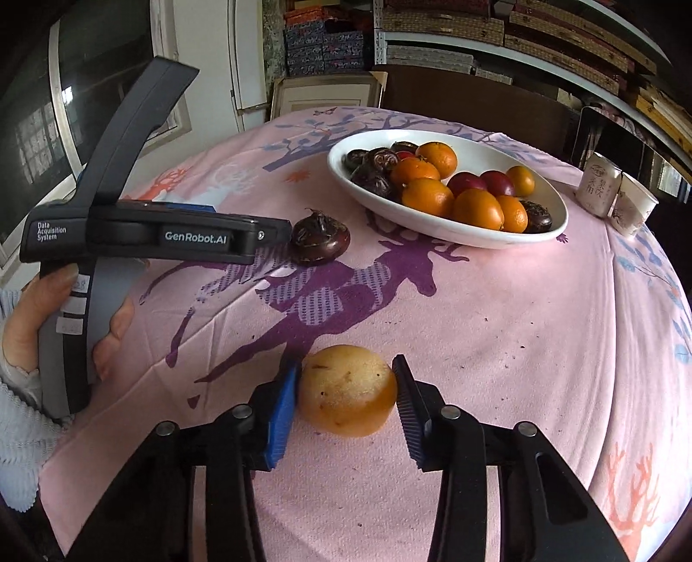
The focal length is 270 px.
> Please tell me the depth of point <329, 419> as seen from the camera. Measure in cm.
9.5 centimetres
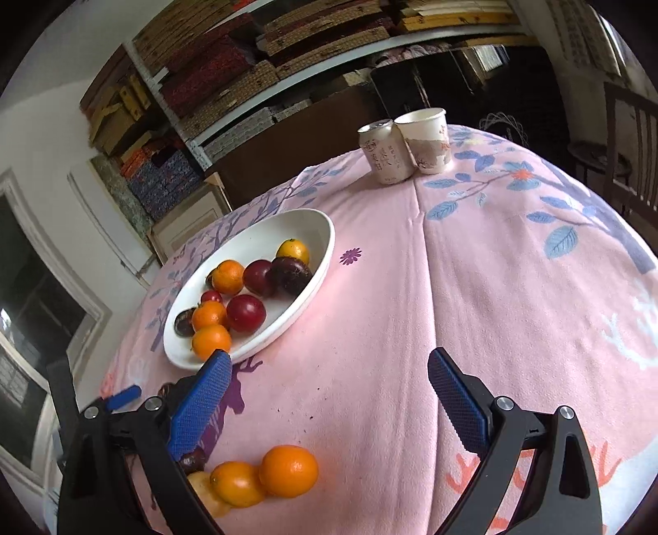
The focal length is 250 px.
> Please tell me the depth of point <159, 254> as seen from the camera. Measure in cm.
132.9 centimetres
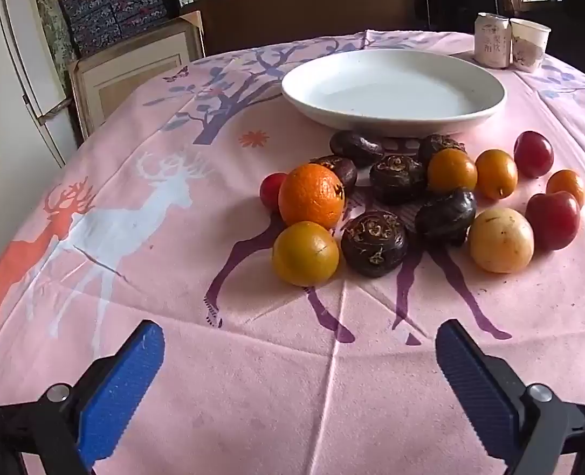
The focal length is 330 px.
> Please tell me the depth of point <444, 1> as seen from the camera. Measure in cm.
88.0 centimetres
